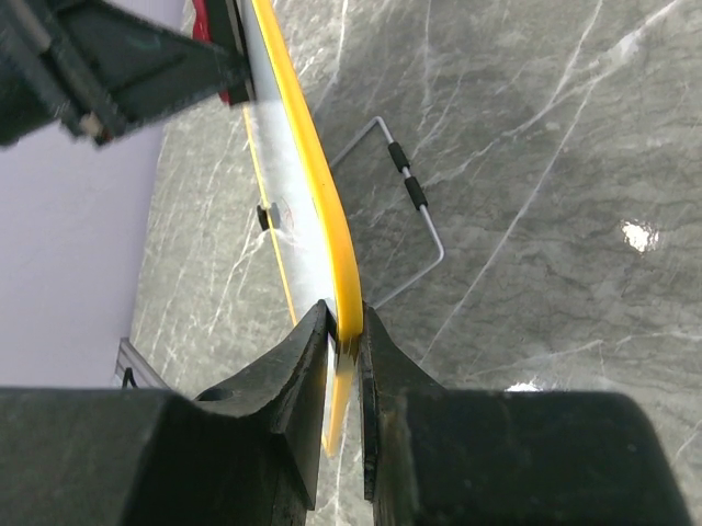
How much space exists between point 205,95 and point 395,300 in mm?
202

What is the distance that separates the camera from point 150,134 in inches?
30.40

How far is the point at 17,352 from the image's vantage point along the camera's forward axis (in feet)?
2.32

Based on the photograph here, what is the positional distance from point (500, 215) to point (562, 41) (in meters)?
0.12

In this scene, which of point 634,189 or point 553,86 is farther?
point 553,86

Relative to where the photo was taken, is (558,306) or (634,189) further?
(558,306)

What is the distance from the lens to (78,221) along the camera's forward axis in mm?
725

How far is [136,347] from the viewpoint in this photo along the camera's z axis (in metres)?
0.77

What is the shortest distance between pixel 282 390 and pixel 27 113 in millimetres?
226

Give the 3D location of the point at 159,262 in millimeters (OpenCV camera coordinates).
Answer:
(-337, 3, 721)

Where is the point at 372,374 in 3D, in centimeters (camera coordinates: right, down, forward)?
(0.2, 2.2, 8.5)

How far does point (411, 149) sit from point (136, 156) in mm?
612

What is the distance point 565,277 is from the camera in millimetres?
257

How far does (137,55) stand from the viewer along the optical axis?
0.22m

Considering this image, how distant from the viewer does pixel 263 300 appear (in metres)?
0.48

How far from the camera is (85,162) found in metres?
0.71

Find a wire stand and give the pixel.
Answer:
(415,193)

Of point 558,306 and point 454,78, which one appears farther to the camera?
point 454,78
